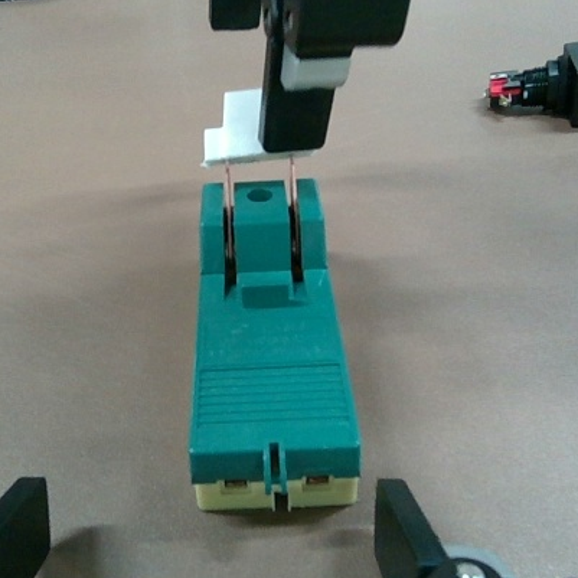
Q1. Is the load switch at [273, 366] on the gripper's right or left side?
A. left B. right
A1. B.

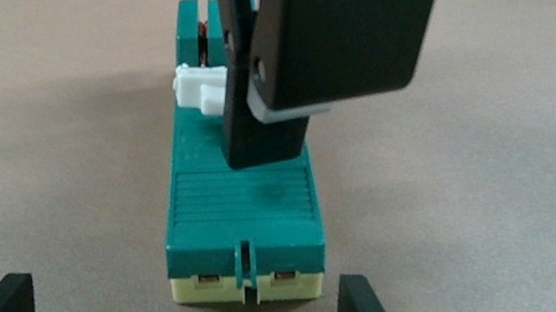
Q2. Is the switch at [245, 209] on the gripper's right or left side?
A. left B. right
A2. B.

